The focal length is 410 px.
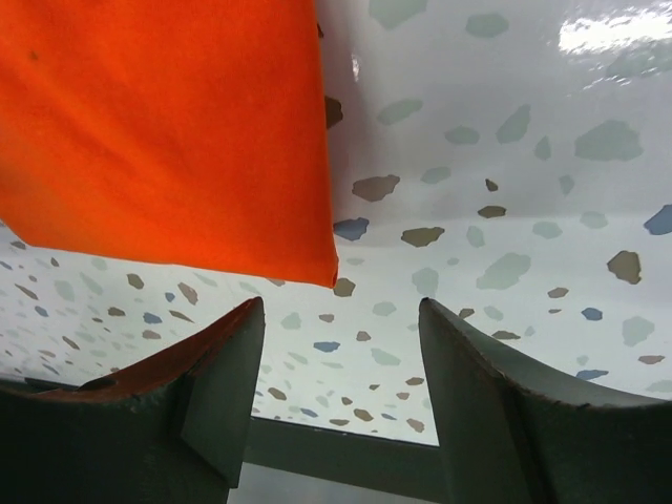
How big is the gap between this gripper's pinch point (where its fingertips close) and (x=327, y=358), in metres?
0.134

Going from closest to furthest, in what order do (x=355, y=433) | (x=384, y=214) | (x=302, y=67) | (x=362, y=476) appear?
1. (x=302, y=67)
2. (x=384, y=214)
3. (x=355, y=433)
4. (x=362, y=476)

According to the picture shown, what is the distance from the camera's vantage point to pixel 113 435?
0.174 ft

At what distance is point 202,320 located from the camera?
0.283m

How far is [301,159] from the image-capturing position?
14.3 cm

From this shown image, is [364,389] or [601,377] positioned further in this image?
[364,389]

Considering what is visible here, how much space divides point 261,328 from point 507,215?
0.104 meters

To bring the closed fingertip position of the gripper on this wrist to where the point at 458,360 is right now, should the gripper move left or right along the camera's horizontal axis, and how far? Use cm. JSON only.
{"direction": "right", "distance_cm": 2.8}

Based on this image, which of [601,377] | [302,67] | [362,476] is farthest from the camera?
[362,476]

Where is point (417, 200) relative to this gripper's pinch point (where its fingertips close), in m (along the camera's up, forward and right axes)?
(0.042, 0.020, 0.031)

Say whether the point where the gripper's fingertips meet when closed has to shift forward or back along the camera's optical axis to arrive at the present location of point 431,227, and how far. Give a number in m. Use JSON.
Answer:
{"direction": "forward", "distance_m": 0.027}

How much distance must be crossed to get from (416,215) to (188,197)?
0.305 feet

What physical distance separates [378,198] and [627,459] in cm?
13.8

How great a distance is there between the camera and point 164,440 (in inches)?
2.63

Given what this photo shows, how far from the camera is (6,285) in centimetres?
32.5

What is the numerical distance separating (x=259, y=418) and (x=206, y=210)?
0.889 feet

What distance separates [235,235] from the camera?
17.0 centimetres

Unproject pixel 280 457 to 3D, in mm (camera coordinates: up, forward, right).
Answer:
(-205, 423, -65)

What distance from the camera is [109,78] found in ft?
0.454

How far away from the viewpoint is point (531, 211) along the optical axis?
0.522 ft

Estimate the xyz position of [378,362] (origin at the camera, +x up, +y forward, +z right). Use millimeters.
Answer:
(-66, 261, 22)

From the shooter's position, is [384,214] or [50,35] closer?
[50,35]

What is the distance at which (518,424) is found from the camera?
6.5 cm

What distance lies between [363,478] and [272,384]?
0.516 ft

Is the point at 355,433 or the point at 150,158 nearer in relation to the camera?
the point at 150,158

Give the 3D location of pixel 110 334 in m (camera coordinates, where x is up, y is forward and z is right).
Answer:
(-0.063, 0.338, -0.193)

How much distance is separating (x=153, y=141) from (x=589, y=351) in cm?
21.9
